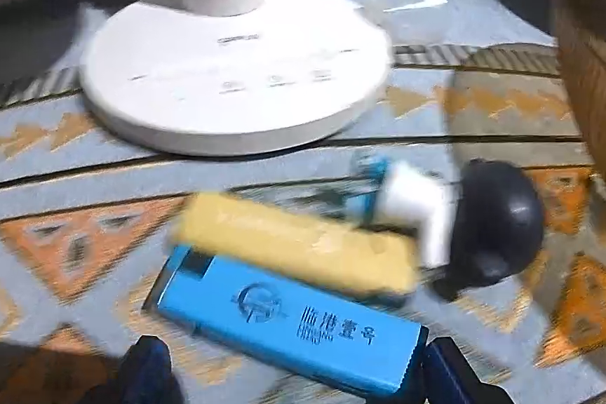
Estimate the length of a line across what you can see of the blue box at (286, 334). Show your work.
Physical span ≈ 2.5 cm
Edges: (276, 365), (304, 284)
Span in pixels = √((304 - 276)² + (365 - 284)²) = 86 px
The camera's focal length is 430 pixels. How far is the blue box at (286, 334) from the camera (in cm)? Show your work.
Depth = focal length · physical span / span in pixels = 430 · 2.5 / 86 = 12.5 cm
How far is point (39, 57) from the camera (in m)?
0.215
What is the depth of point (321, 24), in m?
0.208
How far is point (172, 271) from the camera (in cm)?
13.1
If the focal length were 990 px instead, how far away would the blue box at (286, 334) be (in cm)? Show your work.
Depth = focal length · physical span / span in pixels = 990 · 2.5 / 86 = 28.8 cm
